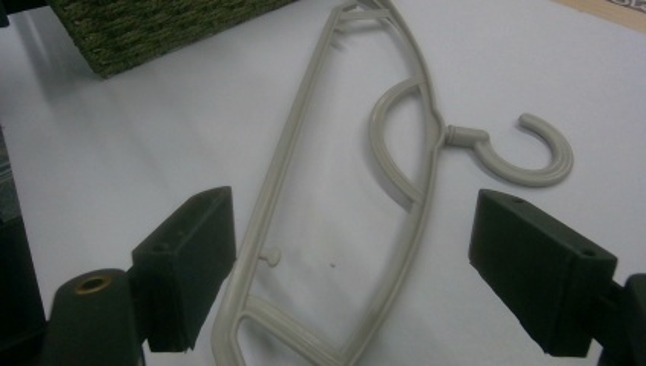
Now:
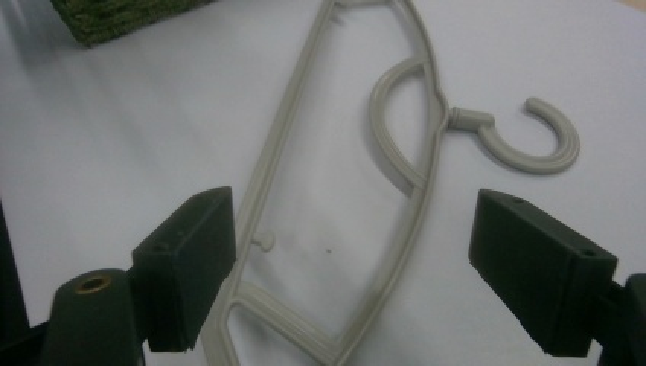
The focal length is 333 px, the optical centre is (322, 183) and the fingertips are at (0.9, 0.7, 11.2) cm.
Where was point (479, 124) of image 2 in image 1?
[474, 140]
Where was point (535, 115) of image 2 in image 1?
[529, 130]
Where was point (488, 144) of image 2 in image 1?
[484, 159]
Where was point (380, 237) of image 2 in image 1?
[381, 251]
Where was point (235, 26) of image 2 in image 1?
[243, 55]
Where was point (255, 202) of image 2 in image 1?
[262, 218]
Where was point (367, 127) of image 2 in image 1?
[368, 147]
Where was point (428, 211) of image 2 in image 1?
[427, 225]
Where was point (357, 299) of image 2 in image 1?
[360, 311]
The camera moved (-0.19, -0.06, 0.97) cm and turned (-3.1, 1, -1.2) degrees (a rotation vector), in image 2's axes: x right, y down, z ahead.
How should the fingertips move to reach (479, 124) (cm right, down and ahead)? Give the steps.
In image 1: (474, 140)
Lens distortion: small
With the camera's turn undone = (474, 140) rotated by (3.1, -1, 1.2) degrees = (469, 125)
Shift in x = 469 - 479 = -10 px
Pixels from centre = 469 - 322 = 147 px
Depth = (focal length · move right - pixels from centre · move ahead) / shift = (333 · (-0.19) - 147 · 0.97) / (-10) = (-63.27 - 142.59) / (-10) = -205.86 / (-10) = 20.6 cm
Right of the camera = (x - centre x) · depth / focal length = (479 - 322) · 20.6 / 333 = 9.7 cm
Down from the camera = (y - centre y) · depth / focal length = (124 - 183) · 20.6 / 333 = -3.6 cm
From the fingertips = (right, down, depth) - fingertips = (9.7, -3.6, 20.6) - (0.9, 0.7, 11.2) = (8.8, -4.3, 9.4) cm
Between the fingers? no
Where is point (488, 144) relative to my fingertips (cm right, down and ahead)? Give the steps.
In image 1: (484, 159)
Lens distortion: small
With the camera's turn undone = (484, 159) rotated by (3.1, -1, 1.2) degrees = (478, 144)
Shift in x = 478 - 488 = -10 px
Pixels from centre = 478 - 322 = 156 px
Depth = (focal length · move right - pixels from centre · move ahead) / shift = (333 · (-0.19) - 156 · 0.97) / (-10) = (-63.27 - 151.32) / (-10) = -214.59 / (-10) = 21.5 cm
Right of the camera = (x - centre x) · depth / focal length = (488 - 322) · 21.5 / 333 = 10.7 cm
Down from the camera = (y - centre y) · depth / focal length = (144 - 183) · 21.5 / 333 = -2.5 cm
From the fingertips = (right, down, depth) - fingertips = (10.7, -2.5, 21.5) - (0.9, 0.7, 11.2) = (9.8, -3.2, 10.3) cm
Between the fingers? no
